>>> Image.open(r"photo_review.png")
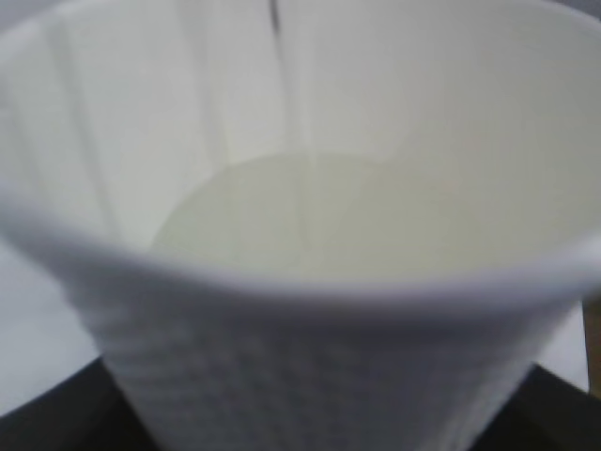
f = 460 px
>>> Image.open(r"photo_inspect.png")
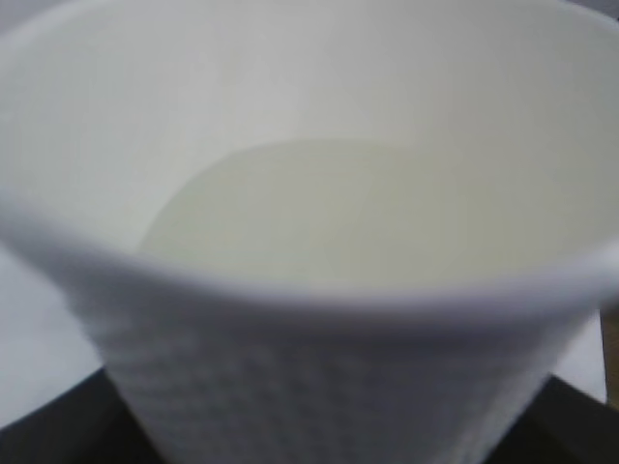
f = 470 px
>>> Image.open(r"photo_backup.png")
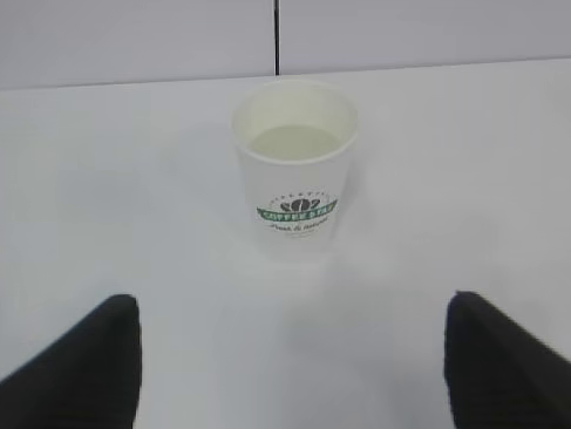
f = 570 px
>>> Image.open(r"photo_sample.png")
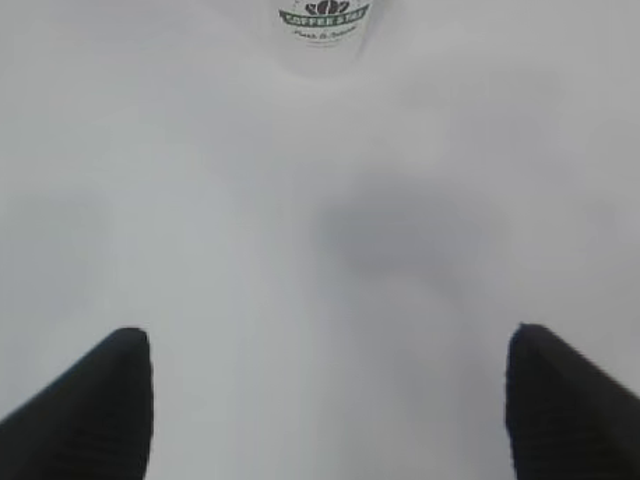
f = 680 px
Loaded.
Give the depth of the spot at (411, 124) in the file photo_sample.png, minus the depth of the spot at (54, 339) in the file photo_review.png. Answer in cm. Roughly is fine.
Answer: 6 cm.
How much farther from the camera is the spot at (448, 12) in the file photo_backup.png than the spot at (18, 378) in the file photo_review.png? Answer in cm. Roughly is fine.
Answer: 27 cm.
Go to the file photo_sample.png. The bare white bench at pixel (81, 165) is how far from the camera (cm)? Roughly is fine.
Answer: Roughly 34 cm.
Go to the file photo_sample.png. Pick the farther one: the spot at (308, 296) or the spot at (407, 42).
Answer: The spot at (407, 42).
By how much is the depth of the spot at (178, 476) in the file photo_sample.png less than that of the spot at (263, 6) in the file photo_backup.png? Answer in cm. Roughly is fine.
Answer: 25 cm.
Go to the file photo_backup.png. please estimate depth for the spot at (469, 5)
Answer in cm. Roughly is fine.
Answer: Roughly 55 cm.
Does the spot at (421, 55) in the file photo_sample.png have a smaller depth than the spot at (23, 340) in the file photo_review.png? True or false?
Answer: False.
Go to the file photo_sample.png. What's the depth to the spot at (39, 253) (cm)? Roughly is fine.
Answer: Roughly 32 cm.
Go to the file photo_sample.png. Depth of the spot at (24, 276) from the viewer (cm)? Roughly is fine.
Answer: Roughly 31 cm.
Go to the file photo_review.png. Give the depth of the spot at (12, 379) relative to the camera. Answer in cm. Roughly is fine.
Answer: Roughly 28 cm.
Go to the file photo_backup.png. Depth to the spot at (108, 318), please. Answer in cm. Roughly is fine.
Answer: Roughly 10 cm.
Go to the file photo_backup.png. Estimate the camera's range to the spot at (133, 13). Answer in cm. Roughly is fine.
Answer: Roughly 51 cm.
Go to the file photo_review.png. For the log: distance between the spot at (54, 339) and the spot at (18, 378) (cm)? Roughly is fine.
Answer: Roughly 3 cm.
